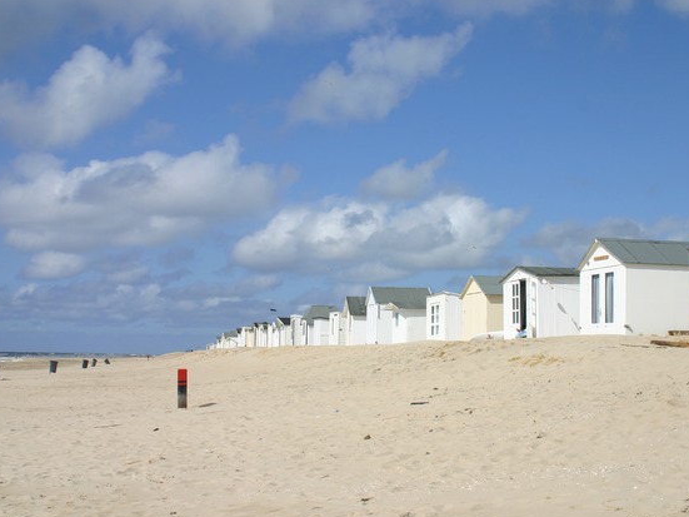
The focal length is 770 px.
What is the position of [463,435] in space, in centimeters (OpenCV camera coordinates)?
(174, 259, 1132)

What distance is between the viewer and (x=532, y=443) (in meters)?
10.2

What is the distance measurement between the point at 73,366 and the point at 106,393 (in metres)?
50.0

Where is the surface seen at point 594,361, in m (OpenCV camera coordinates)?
(5.27, 2.16, 16.16)

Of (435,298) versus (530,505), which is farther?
(435,298)

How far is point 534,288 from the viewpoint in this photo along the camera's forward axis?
31189 millimetres

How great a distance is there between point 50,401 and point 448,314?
23.6 meters

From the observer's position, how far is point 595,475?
27.8 ft

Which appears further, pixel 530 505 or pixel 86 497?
pixel 86 497

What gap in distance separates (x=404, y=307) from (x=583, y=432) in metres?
39.3

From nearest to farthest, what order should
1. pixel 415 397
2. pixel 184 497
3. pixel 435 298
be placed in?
pixel 184 497 → pixel 415 397 → pixel 435 298

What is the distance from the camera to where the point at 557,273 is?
31765 millimetres

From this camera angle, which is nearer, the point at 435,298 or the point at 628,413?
the point at 628,413

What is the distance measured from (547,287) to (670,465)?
75.6ft

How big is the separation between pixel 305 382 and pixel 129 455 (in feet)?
33.1

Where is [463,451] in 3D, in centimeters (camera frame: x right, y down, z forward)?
(161, 260, 1043)

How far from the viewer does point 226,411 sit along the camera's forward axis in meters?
16.8

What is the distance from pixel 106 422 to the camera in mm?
16086

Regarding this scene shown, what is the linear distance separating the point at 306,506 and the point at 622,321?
20187mm

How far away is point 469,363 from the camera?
63.0ft

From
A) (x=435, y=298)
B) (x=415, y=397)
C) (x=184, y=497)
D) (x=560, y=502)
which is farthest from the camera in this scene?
(x=435, y=298)

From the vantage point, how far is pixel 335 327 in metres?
61.7

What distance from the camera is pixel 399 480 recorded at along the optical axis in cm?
938
